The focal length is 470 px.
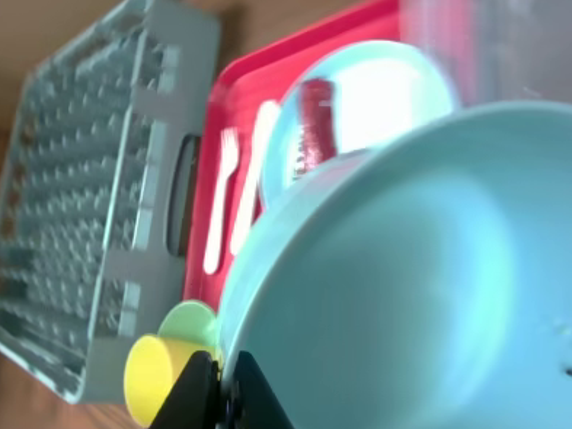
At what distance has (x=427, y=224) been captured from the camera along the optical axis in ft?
0.493

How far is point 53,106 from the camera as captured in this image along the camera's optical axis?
711 millimetres

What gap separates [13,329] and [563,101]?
74.6cm

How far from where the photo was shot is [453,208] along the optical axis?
0.150 meters

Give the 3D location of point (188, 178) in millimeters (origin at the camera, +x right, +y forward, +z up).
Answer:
(-118, 559, 44)

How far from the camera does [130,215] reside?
50.3cm

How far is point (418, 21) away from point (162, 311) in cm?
38.4

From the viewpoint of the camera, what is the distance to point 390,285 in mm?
153

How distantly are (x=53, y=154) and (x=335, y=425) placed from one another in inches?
25.74

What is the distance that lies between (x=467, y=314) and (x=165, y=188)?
42.4cm

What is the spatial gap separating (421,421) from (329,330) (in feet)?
0.150

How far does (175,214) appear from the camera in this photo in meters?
0.542

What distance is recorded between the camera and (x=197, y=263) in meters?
0.515

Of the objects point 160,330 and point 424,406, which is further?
point 160,330

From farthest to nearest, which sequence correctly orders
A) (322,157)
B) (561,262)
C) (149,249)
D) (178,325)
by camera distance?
(149,249) > (178,325) > (322,157) > (561,262)

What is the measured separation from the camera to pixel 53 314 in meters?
0.643

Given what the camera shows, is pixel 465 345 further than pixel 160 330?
No

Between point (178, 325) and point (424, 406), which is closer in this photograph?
point (424, 406)

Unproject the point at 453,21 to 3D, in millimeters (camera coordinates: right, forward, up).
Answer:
(122, 361, 143)

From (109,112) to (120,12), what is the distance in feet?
0.438

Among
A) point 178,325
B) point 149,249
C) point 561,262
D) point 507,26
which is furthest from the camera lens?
point 149,249

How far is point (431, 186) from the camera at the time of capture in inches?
5.68

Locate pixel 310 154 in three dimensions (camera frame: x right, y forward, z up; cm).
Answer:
(2.0, 41.9, 5.2)
